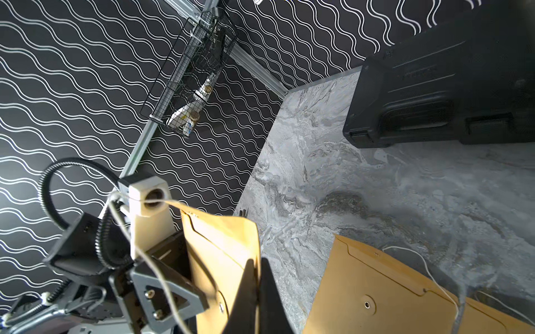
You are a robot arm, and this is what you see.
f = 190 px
Operator: Exercise: find the lateral displacement from the fingertips to the black tool case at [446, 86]. (in centimetres) A rough figure will do. Count right as positive.
Robot: 26
Operator: Along the gripper's pointing direction, how far is the fingertip plane from the black tool case (centimetres)? A rough figure will do.
Robot: 22
Operator: in gripper frame, up/down to the black tool case (centimetres)? A rough figure will do. Positive means up.
Robot: 6
